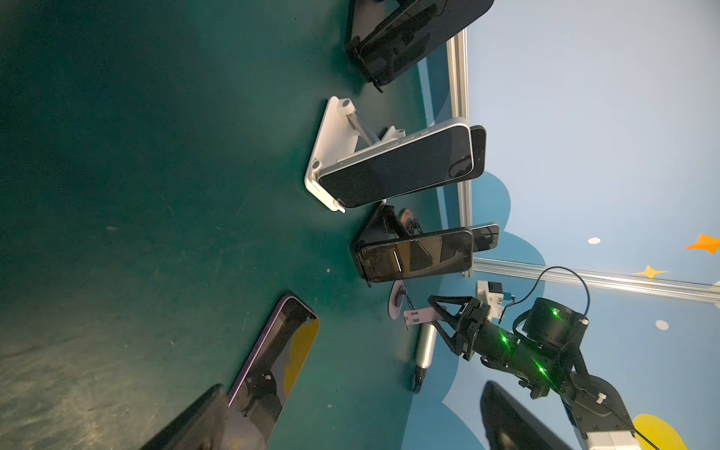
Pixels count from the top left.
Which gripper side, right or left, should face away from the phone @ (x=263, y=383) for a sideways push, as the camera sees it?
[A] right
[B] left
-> A
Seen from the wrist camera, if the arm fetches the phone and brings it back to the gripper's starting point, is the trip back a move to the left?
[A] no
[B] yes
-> A
